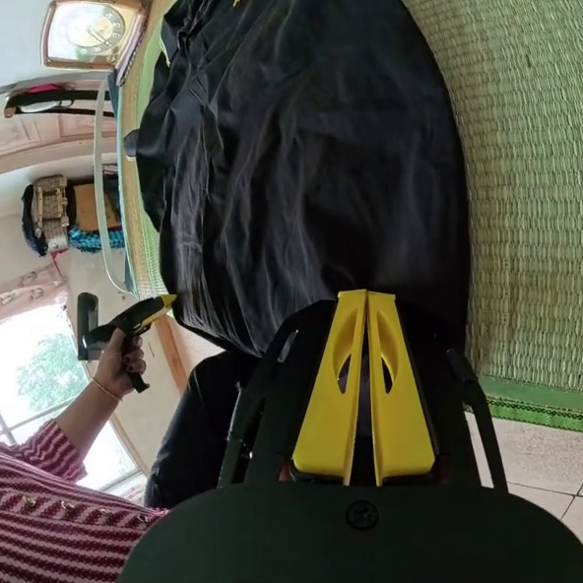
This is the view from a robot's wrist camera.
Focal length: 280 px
How far would I have to move to get from the point at [372, 67] to the point at [560, 388] in a straight line? Measure in cm. Just the number.
Answer:
21.4
Where along the depth axis is the point at [325, 117], counting from the camera? Measure in cm. Just the number.
Answer:
16.9
Next, the distance between the point at [399, 144] and the point at [324, 80]. Measure in cm. Just the number.
Answer:
8.3
I want to know how far the point at [324, 80] is from the camera. Measure in cm. Just the number.
Answer:
16.3
Give me the range from the camera to the point at [228, 188]. Measure in cm. Just the number.
Answer:
28.4
